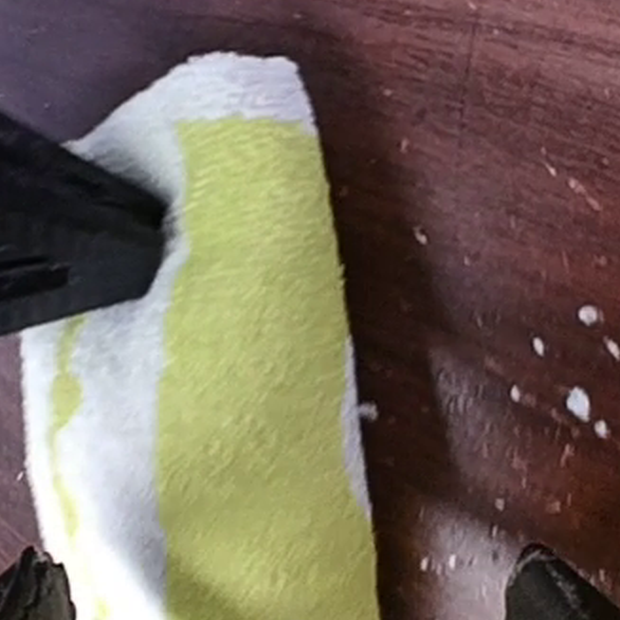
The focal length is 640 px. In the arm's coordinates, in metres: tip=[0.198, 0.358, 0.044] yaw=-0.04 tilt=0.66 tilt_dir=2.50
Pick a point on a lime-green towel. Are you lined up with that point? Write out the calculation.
Lime-green towel: pixel (196, 442)
Spot straight below the gripper: (298, 577)
Gap right in the image ≈ -0.016 m
Gap up in the image ≈ 0.022 m
Image right, in the arm's axes = (cos(yaw), sin(yaw)) = (cos(-0.04), sin(-0.04)) = (0.999, -0.040)
Image up, in the arm's axes = (-sin(yaw), cos(yaw)) = (0.040, 0.999)
Move = gap right · image right + gap up · image up = -0.016 · (0.999, -0.040) + 0.022 · (0.040, 0.999) = (-0.015, 0.023) m
Target = tip + move = (0.198, 0.358) + (-0.015, 0.023) = (0.183, 0.381) m
Length of the move = √((-0.015)² + 0.023²) = 0.027 m
Lined up (within 0.02 m)? 0.027 ≥ 0.02, so no
